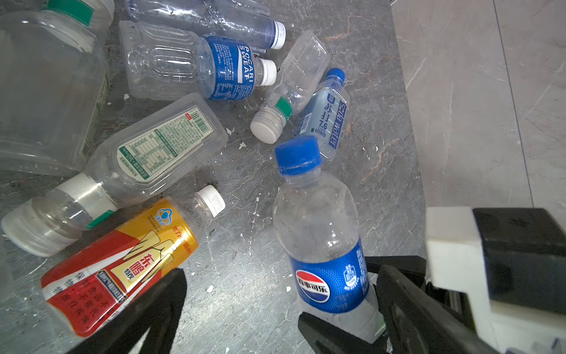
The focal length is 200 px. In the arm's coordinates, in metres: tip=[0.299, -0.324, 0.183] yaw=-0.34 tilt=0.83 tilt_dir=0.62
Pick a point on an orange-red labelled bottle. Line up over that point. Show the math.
Orange-red labelled bottle: at (122, 263)
Going straight down, the gripper lands at: (205, 237)
Offset right in the image ≈ -0.071 m
Offset up in the image ≈ -0.006 m
Image right, in the arm's axes = (cos(yaw), sin(yaw)) = (cos(-0.34), sin(-0.34)) = (0.943, -0.333)
Image up, in the arm's axes = (-sin(yaw), cos(yaw)) = (0.333, 0.943)
Move = offset right · image right + offset up · image up = -0.071 · (0.943, -0.333) + (-0.006) · (0.333, 0.943) = (-0.069, 0.018) m
New position = tip + move = (0.299, -0.324) + (-0.069, 0.018) = (0.230, -0.306) m
Distance to move = √((-0.069)² + 0.018²) = 0.071 m
Already lined up (within 0.02 m)? 0.071 ≥ 0.02, so no
